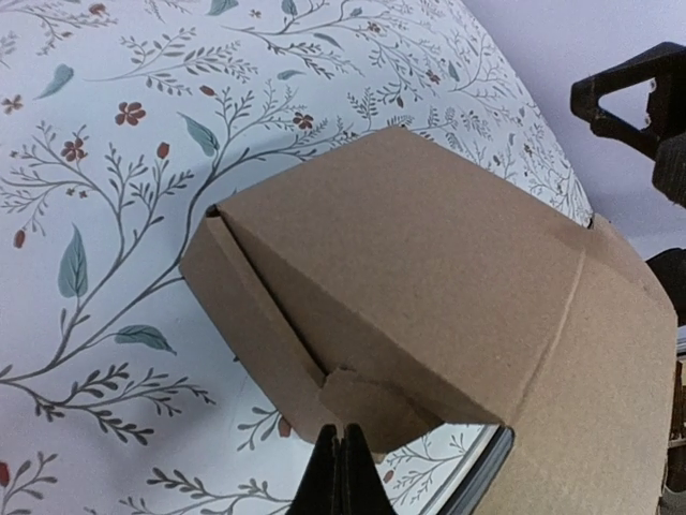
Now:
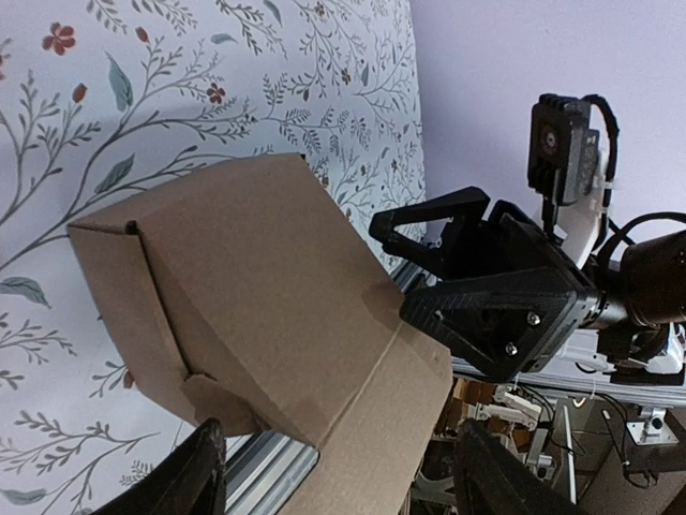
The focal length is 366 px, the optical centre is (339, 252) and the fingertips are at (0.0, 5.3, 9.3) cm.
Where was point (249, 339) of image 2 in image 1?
[372, 290]
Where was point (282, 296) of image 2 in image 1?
[412, 241]
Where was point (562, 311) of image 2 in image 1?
out of view
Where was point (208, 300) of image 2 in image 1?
[309, 257]
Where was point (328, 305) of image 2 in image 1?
[479, 242]
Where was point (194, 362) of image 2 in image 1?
[324, 355]
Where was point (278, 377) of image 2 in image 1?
[425, 330]
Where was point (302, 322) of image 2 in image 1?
[448, 263]
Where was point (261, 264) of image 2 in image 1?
[376, 215]
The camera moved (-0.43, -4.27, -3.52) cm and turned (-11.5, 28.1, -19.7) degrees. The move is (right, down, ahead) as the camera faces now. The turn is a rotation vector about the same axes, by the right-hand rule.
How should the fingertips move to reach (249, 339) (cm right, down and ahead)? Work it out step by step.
In image 1: (372, 290)
Lens distortion: small
Corrected for the turn = (372, 290) rotated by (11.5, -28.1, 19.7) degrees = (184, 193)
Shift in y = 193 - 339 = -146 px
Pixels from centre = 193 - 252 = -59 px
Depth = (focal length · move down - pixels from centre · move ahead) / shift = (366 · (-4.27) - (-59) · (-3.52)) / (-146) = (-1562.82 - 207.68) / (-146) = -1770.5 / (-146) = 12.1 cm
Right of the camera ≈ -3.1 cm
Down from the camera ≈ 3.0 cm
From the fingertips = (right, down, depth) - fingertips = (-3.1, 3.0, 12.1) - (0.0, 5.3, 9.3) = (-3.1, -2.3, 2.8) cm
Between the fingers? no
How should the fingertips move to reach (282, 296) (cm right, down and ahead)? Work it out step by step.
In image 1: (412, 241)
Lens distortion: small
Corrected for the turn = (412, 241) rotated by (11.5, -28.1, 19.7) degrees = (244, 160)
Shift in y = 160 - 296 = -136 px
Pixels from centre = 160 - 252 = -92 px
Depth = (focal length · move down - pixels from centre · move ahead) / shift = (366 · (-4.27) - (-92) · (-3.52)) / (-136) = (-1562.82 - 323.84) / (-136) = -1886.66 / (-136) = 13.9 cm
Right of the camera = (x - centre x) · depth / focal length = (282 - 339) · 13.9 / 366 = -2.2 cm
Down from the camera = (y - centre y) · depth / focal length = (296 - 252) · 13.9 / 366 = 1.7 cm
From the fingertips = (right, down, depth) - fingertips = (-2.2, 1.7, 13.9) - (0.0, 5.3, 9.3) = (-2.2, -3.6, 4.6) cm
Between the fingers? no
